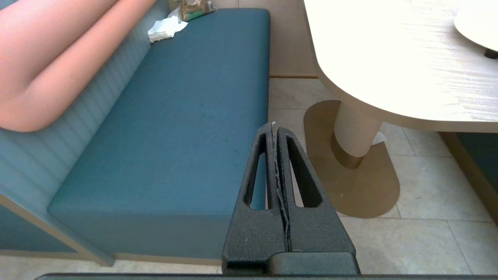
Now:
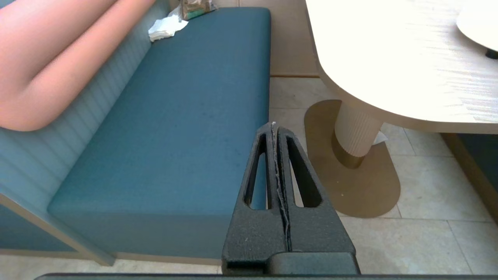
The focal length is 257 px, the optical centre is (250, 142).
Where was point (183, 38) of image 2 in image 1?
[183, 39]
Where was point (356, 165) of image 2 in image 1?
[355, 166]
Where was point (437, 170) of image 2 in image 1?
[436, 170]
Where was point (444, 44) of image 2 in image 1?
[441, 44]
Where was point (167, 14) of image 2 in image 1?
[167, 16]
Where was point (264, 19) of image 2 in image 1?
[263, 20]
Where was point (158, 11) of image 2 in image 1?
[157, 12]
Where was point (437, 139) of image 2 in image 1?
[436, 139]
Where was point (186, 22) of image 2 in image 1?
[185, 23]
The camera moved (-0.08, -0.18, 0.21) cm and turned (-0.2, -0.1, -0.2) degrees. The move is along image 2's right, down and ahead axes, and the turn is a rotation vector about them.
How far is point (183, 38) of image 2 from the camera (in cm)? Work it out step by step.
Same point in image 1: (183, 39)
Lens distortion: small
With the camera's turn undone = (183, 39) rotated by (0.2, 0.1, 0.2) degrees = (184, 38)
Disparity in x = 184 - 183 = 1 px, too small to triangulate
Depth by eye ≈ 111.7 cm
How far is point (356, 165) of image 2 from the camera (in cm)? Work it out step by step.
Same point in image 1: (355, 166)
Lens distortion: small
With the camera's turn undone = (355, 166) rotated by (0.2, 0.1, 0.2) degrees = (355, 165)
Disparity in x = 355 - 356 = -1 px, too small to triangulate
Depth by eye ≈ 120.2 cm
